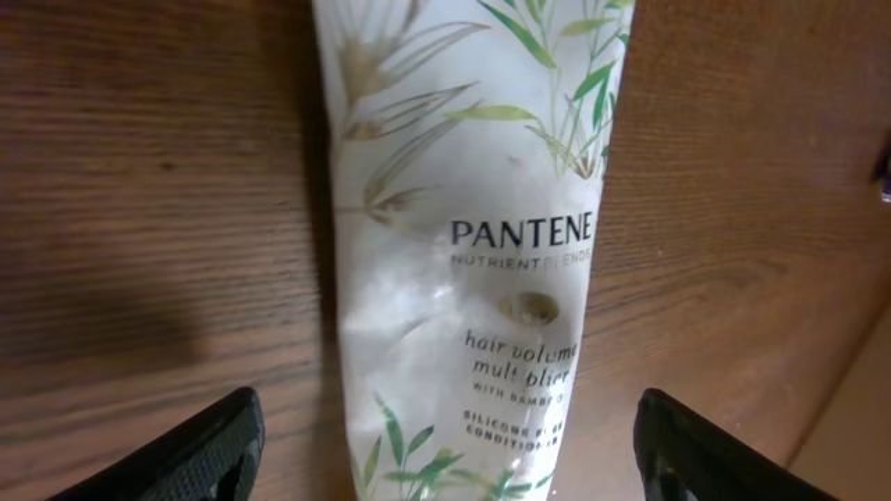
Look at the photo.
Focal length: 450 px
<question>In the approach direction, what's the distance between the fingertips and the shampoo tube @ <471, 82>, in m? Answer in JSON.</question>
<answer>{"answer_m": 0.012}</answer>
